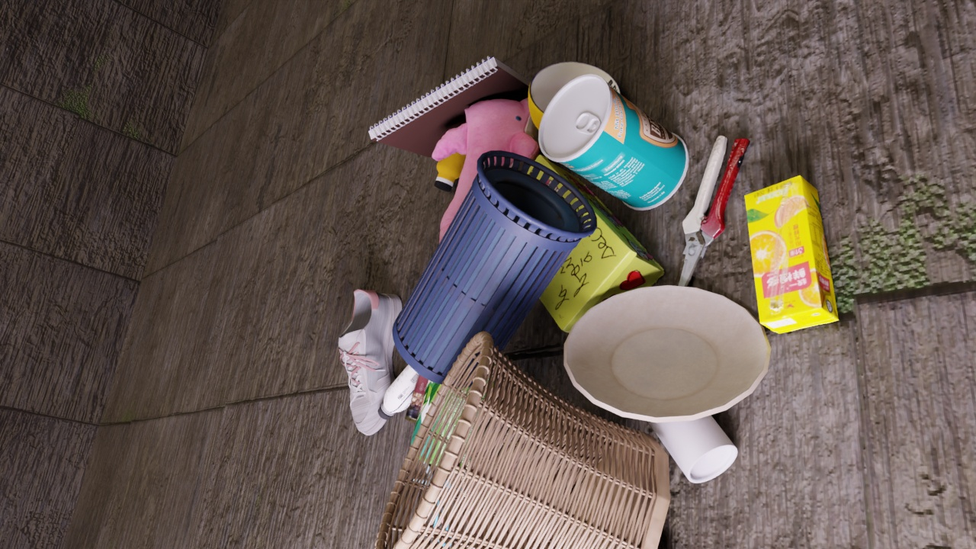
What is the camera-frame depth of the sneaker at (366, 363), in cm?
110.3
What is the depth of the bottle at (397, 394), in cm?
103.2
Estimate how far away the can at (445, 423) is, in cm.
90.1
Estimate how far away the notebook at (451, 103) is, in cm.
100.5
